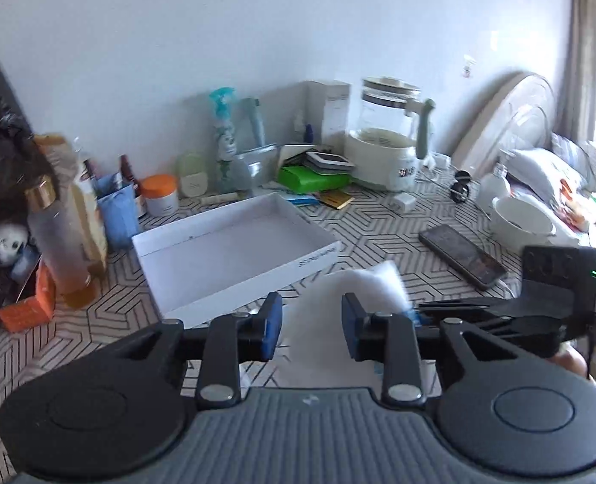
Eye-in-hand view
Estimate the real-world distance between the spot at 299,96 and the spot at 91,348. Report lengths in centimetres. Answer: 62.5 cm
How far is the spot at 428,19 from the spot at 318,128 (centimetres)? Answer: 53.0 cm
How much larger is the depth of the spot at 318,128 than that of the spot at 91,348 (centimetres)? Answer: 34.4 cm
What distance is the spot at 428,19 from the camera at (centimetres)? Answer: 71.3 cm
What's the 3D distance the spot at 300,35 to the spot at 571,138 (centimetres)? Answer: 241.6 cm
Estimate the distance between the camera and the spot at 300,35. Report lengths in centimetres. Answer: 57.2 cm
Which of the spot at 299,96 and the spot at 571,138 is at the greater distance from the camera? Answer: the spot at 571,138
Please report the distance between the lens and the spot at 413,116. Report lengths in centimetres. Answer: 58.3 cm
